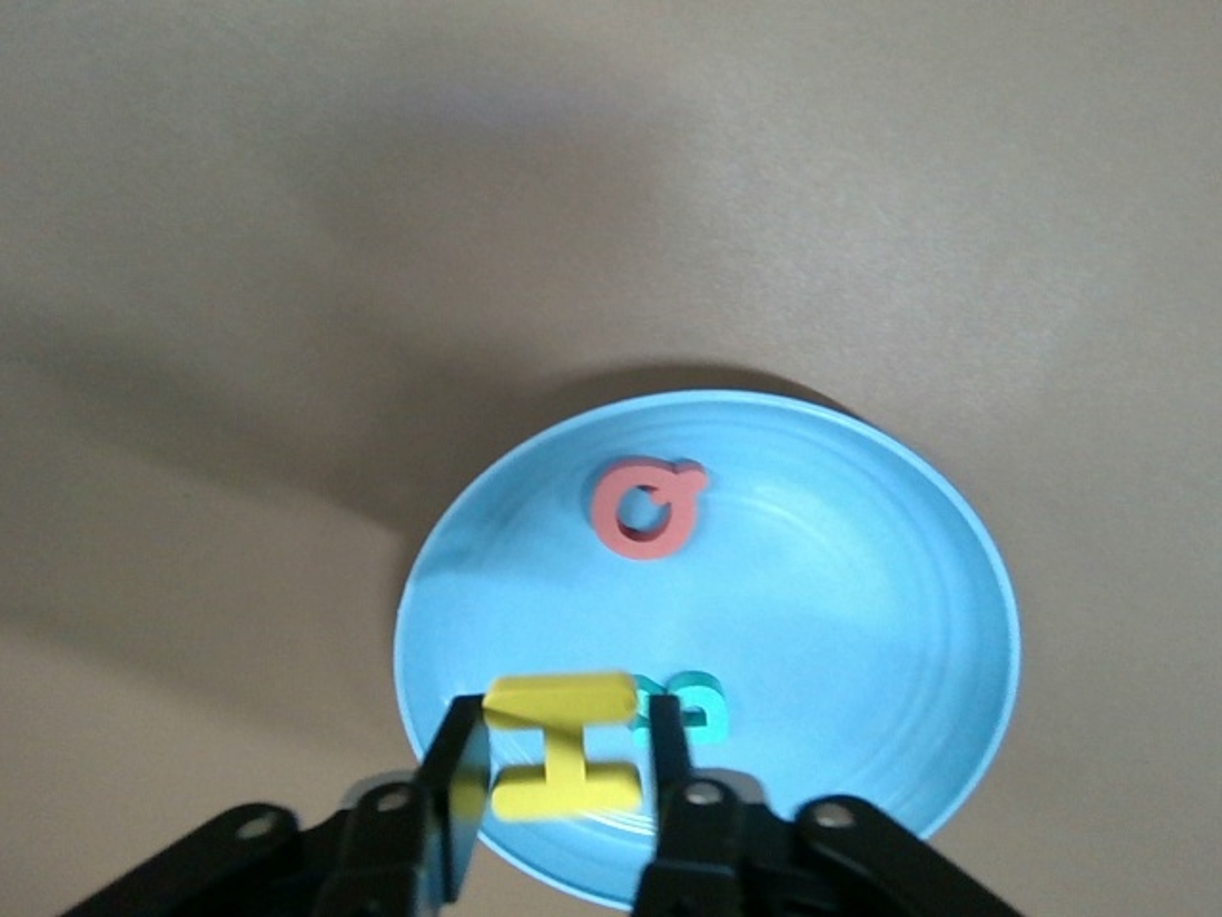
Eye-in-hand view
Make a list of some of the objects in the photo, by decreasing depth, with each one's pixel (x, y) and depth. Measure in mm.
1. blue plate: [854, 616], 248 mm
2. red letter: [674, 486], 227 mm

